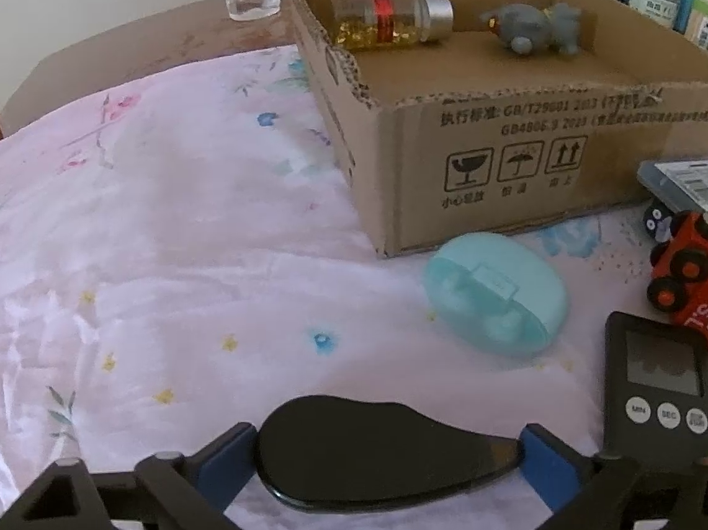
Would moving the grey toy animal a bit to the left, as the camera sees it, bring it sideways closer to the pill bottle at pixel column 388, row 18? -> yes
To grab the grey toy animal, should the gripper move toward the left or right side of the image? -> right
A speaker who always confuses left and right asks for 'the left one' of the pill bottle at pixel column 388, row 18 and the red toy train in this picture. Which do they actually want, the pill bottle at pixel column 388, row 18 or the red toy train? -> the red toy train
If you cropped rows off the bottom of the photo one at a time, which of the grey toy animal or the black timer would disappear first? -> the black timer
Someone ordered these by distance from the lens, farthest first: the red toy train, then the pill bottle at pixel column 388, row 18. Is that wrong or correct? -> wrong
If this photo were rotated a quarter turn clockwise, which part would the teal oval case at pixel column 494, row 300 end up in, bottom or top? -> bottom
